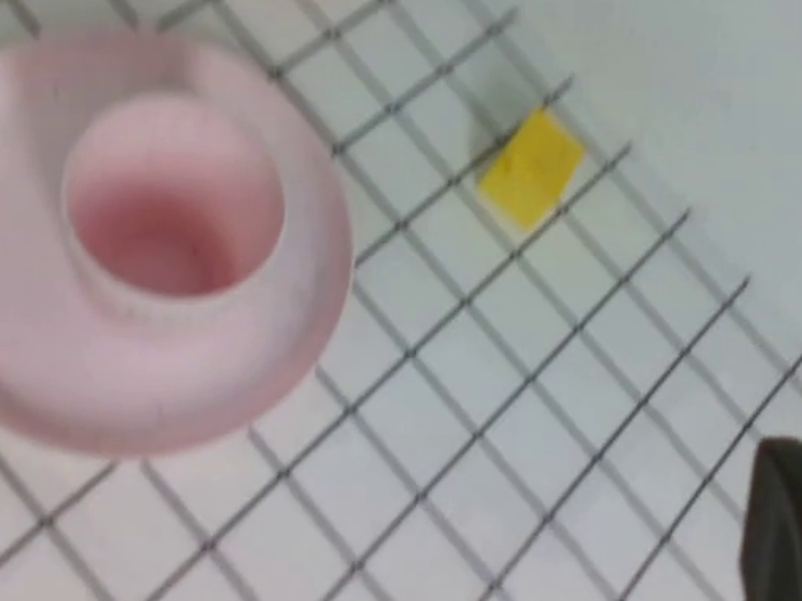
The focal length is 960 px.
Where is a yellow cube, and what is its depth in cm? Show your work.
Location: (531, 170)
Edge pixels: (504, 208), (566, 130)
Size in pixels = √((566 − 504)² + (208 − 130)²) = 100 px
Actual size ≈ 5.1 cm
Depth = focal length × actual size ÷ size in pixels = 960 × 5.1 ÷ 100 = 49.0 cm
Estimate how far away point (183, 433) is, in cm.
41.9
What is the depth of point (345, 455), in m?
0.43
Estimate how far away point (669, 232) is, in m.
0.53
